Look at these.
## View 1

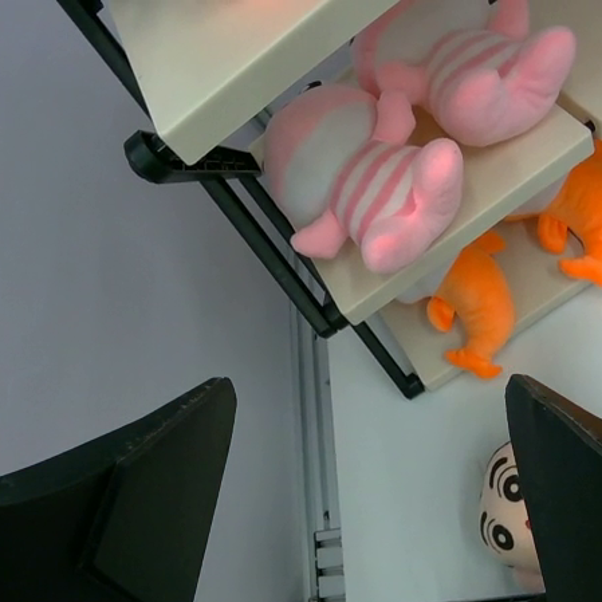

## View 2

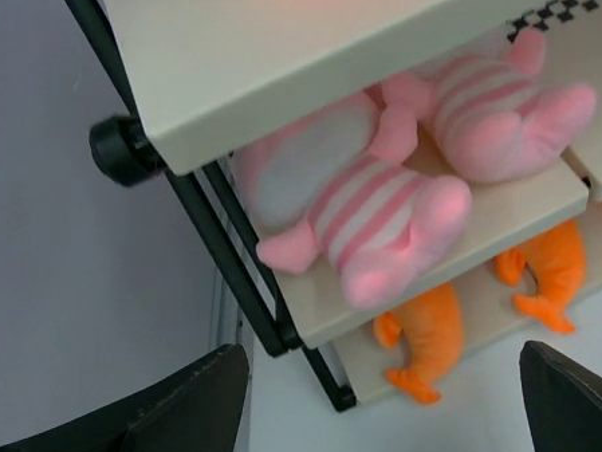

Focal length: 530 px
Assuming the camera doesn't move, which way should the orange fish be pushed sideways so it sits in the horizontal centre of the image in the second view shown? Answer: Left.
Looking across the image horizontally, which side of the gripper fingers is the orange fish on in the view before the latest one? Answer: Right.
